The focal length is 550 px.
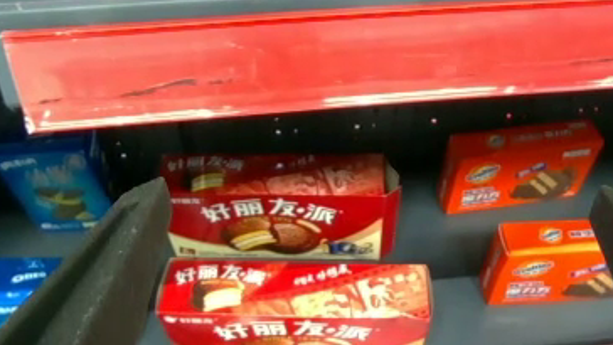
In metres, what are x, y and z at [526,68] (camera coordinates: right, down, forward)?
(0.106, -0.050, 0.261)

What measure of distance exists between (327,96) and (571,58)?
0.12 metres

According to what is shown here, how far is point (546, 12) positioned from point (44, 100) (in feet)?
0.73

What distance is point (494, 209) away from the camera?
1.953ft

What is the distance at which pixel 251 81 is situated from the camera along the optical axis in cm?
25.6

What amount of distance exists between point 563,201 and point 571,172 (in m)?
0.04

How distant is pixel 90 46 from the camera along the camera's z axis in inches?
9.26

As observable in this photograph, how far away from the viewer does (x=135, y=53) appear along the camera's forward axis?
24.0cm

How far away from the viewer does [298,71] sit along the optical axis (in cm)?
25.4

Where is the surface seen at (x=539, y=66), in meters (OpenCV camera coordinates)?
(0.112, -0.051, 0.261)

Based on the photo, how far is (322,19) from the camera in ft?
0.80

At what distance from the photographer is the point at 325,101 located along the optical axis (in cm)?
25.7

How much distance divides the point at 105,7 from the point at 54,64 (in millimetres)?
32

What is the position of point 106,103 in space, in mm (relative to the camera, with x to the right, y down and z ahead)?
(-86, -29, 249)

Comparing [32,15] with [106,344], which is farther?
[32,15]

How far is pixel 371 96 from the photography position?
26.3 cm

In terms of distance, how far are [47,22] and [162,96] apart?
0.170 feet

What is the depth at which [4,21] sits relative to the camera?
23.3cm

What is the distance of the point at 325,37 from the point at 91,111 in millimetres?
108

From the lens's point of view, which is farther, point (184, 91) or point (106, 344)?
point (184, 91)
